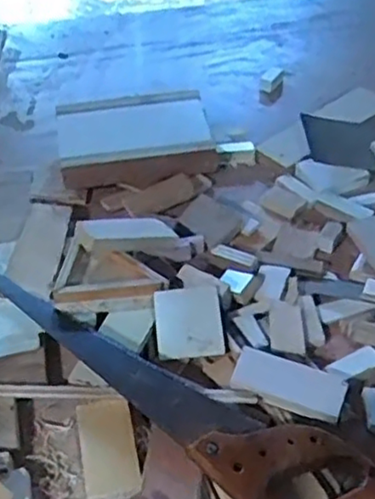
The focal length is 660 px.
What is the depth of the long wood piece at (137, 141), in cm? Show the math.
Edge pixels: (58, 153), (210, 132)
Real size ~ 21.0 cm
Size in the image = sqrt((210 - 58)**2 + (153 - 132)**2) = 153 px
Distance from the camera = focal length * real size / size in the image = 660 * 21.0 / 153 = 90.6 cm
